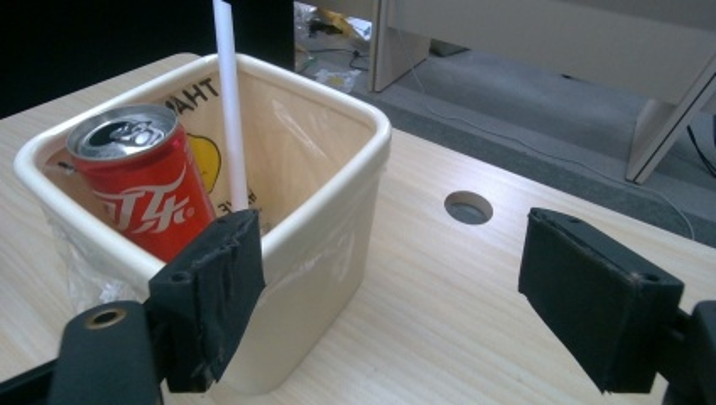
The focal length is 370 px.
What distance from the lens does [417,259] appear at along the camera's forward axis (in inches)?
13.00

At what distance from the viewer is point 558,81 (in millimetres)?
2008

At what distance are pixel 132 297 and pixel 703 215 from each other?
178.3 centimetres

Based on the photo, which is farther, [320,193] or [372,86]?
[372,86]

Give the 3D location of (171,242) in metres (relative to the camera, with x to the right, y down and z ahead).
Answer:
(-0.112, 0.024, 0.220)

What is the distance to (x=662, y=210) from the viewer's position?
1.335 meters

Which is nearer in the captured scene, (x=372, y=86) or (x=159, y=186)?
(x=159, y=186)

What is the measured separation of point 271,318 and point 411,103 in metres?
1.703

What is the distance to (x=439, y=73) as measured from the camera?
2.016 metres

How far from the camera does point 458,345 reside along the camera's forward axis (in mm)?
275

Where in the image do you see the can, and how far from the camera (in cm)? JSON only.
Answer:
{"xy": [139, 191], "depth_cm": 19.1}

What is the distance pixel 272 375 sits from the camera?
232 millimetres

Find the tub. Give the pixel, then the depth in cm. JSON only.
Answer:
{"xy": [326, 245], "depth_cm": 19.6}

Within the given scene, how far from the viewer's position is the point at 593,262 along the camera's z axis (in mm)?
72

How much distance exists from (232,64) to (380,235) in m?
0.193

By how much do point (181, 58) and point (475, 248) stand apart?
1.825ft

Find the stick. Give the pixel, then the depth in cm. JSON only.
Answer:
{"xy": [230, 105], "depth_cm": 25.2}

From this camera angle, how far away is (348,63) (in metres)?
2.037

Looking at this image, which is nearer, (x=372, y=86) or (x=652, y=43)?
(x=652, y=43)

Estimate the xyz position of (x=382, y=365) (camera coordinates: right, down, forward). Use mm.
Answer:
(18, 117, 263)
